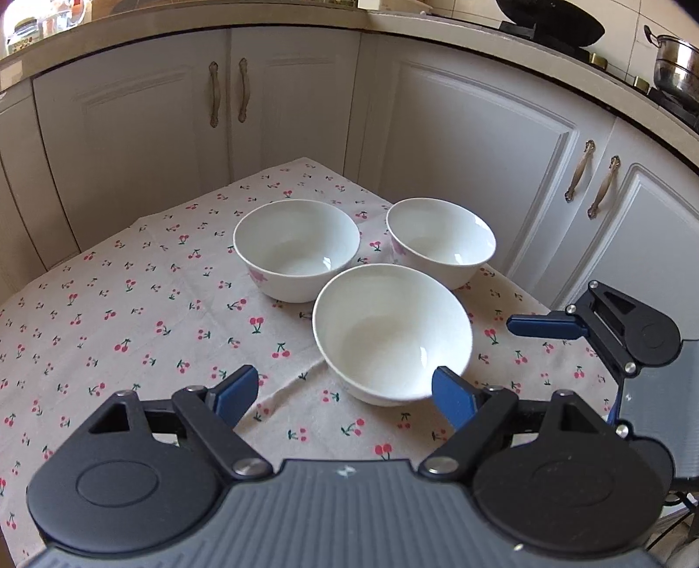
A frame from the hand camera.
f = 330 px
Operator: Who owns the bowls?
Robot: Can't tell from the photo.
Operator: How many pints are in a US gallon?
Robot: There are 8 pints in a US gallon.
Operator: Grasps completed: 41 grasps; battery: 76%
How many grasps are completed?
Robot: 41 grasps have been completed.
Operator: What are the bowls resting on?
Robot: They are resting on a cloth printed with small red cherries.
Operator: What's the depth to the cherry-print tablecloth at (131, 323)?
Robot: 9.8 inches
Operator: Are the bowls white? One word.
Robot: Yes
